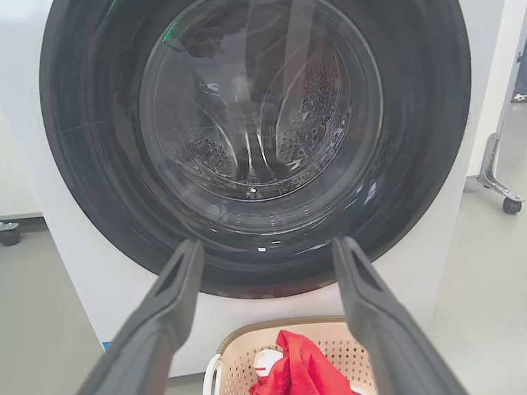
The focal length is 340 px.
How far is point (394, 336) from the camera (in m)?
0.068
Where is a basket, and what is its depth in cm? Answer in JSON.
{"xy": [234, 364], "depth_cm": 47.1}
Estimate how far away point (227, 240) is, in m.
0.424
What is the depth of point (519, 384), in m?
0.519
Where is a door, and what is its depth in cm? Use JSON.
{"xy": [98, 121], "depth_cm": 34.7}
